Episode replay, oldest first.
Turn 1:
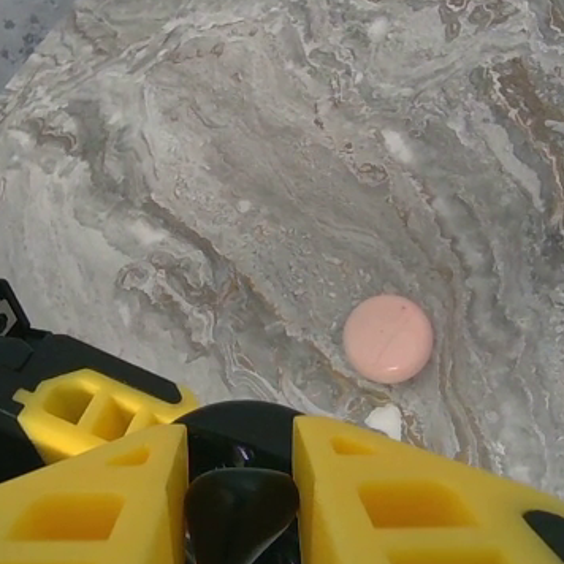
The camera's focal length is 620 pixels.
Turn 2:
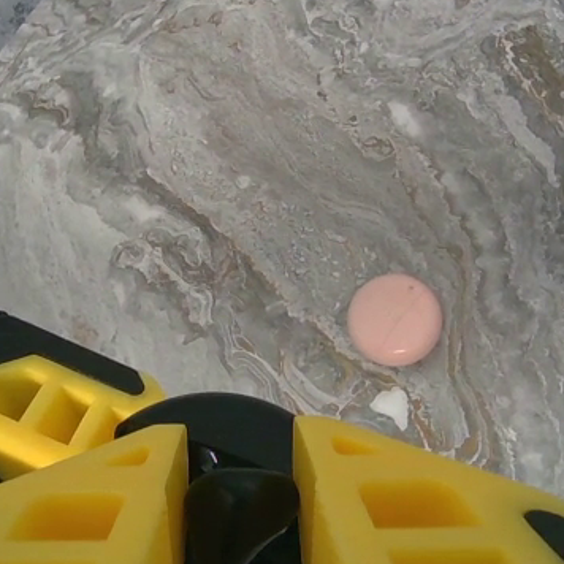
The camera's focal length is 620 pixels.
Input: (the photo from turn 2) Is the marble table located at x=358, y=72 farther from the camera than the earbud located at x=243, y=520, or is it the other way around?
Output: The marble table.
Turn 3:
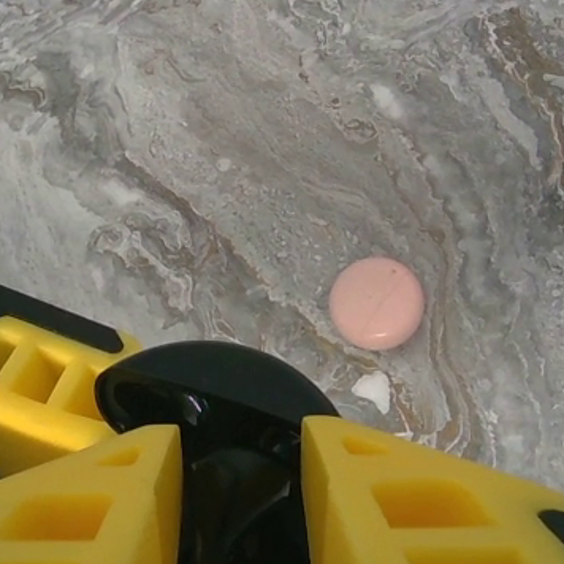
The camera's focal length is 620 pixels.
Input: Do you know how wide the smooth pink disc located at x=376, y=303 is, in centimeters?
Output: About 4.9 cm.
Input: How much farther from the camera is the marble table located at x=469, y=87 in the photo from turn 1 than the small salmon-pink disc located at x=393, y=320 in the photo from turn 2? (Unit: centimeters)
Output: 9.2 cm.
